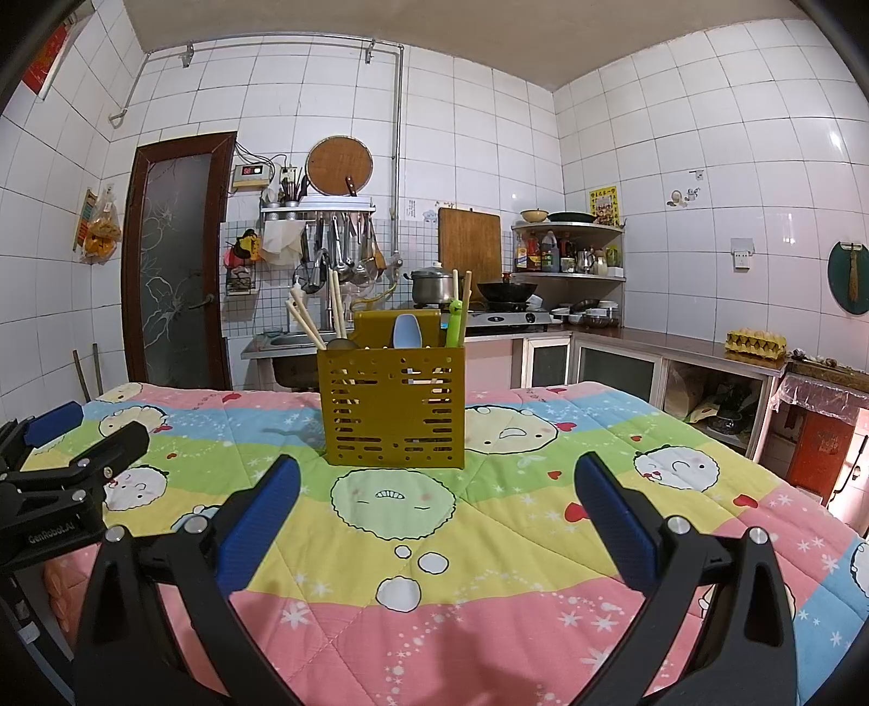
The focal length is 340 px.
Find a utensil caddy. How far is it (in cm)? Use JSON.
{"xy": [394, 405], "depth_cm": 33.6}
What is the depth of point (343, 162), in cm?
154.0
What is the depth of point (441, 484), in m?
0.309
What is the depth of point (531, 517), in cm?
24.4
